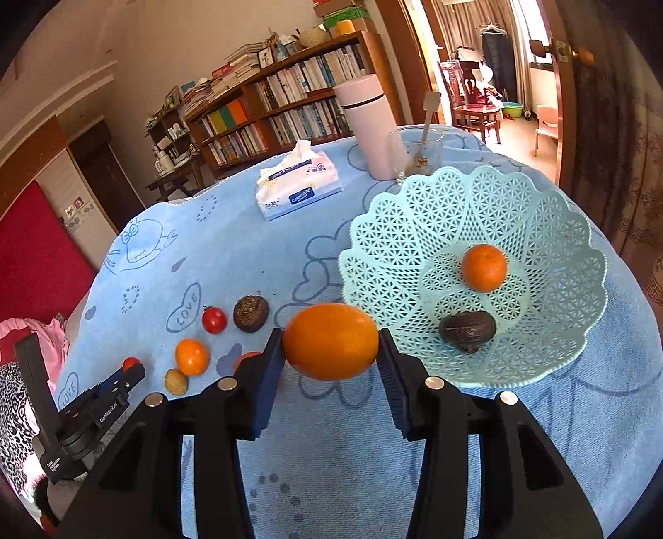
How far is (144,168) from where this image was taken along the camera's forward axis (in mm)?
3180

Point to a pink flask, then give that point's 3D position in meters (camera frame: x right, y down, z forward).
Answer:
[367,124], at (0.053, -0.198, 0.301)

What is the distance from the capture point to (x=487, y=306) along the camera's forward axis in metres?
0.176

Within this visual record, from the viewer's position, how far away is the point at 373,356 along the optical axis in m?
0.108

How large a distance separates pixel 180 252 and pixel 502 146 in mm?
2897

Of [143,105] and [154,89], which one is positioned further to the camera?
[143,105]

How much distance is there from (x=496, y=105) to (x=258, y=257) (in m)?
3.223

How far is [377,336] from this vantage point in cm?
11.0

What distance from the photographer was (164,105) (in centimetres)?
178.4

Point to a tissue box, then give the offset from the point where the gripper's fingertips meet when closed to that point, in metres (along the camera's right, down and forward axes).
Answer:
(297, 185), offset (-0.045, -0.162, 0.227)

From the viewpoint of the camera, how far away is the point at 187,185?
108.02 inches

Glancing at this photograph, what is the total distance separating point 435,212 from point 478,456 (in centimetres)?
22.1

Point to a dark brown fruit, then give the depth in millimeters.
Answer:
[467, 328], 143 millimeters

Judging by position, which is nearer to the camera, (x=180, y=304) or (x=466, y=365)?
(x=466, y=365)

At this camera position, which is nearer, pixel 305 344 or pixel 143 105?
pixel 305 344

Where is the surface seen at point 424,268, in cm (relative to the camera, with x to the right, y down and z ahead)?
(9.0, -0.3, 22.6)

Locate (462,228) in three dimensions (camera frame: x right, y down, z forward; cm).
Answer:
(13.6, -4.4, 23.2)

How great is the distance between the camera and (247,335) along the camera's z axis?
243 mm

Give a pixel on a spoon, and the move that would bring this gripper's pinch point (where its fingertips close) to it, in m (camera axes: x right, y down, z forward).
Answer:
(431, 103), offset (0.144, -0.273, 0.151)

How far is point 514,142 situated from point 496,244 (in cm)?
293.3

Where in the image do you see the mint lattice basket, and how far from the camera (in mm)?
[414,216], 239 mm

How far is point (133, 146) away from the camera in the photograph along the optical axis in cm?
286.5
